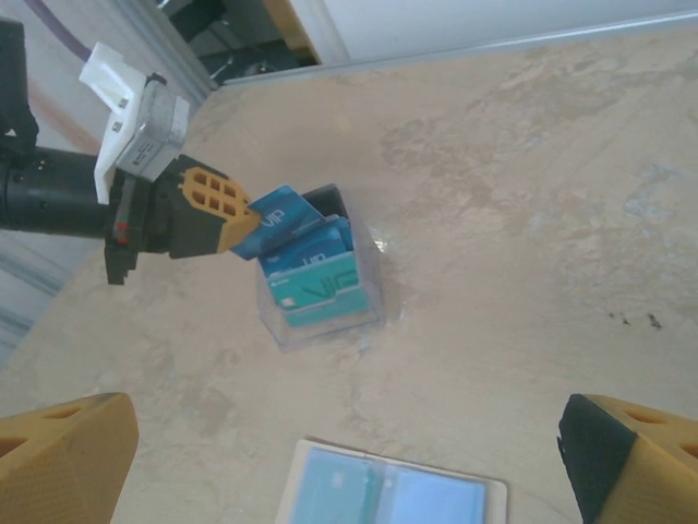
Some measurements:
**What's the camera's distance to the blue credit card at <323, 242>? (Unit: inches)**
About 15.4 in from the camera.

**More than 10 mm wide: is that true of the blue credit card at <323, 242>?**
yes

